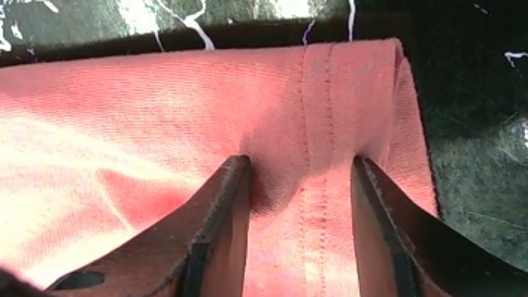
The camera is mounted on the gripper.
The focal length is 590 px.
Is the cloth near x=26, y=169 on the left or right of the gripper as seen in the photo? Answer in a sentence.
In the photo, the cloth near x=26, y=169 is found to the left of the gripper.
